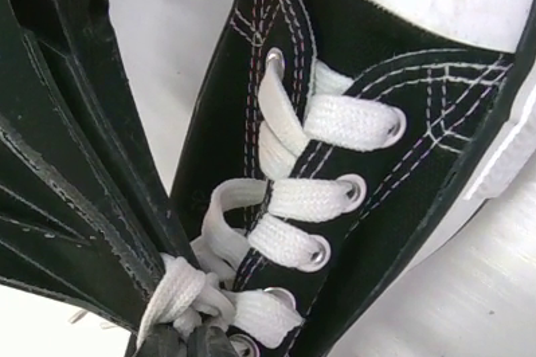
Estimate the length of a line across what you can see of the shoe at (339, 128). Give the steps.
Actual span ≈ 8.7 cm
Opposite edges: (205, 79), (504, 190)
Apparent span = √((504 - 205)² + (190 - 79)²) = 319 px
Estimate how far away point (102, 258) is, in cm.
14.4
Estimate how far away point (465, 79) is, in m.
0.116
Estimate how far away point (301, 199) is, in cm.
13.2
